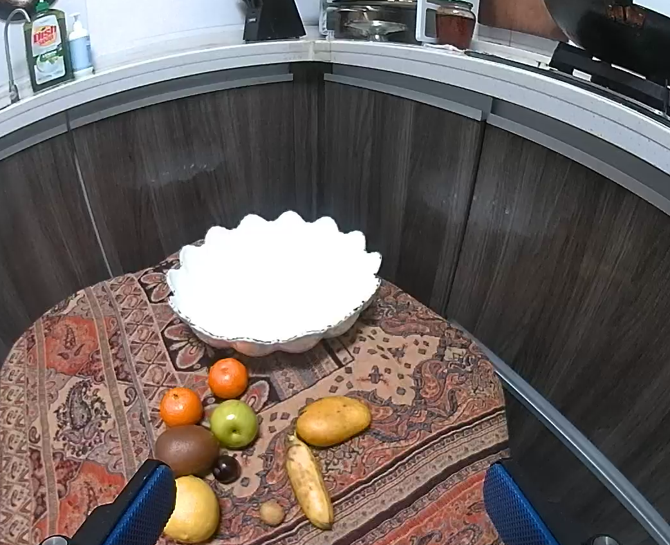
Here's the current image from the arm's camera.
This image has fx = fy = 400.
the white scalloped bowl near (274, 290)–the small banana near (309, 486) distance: 315 millimeters.
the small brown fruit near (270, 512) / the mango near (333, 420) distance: 109 millimeters.
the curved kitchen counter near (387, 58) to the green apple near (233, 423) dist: 510 millimeters.
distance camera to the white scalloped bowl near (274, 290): 576 millimeters.
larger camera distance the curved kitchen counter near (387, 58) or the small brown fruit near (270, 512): The curved kitchen counter.
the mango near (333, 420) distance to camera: 364 millimeters.
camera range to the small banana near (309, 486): 313 millimeters.
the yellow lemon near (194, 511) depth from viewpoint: 270 millimeters.
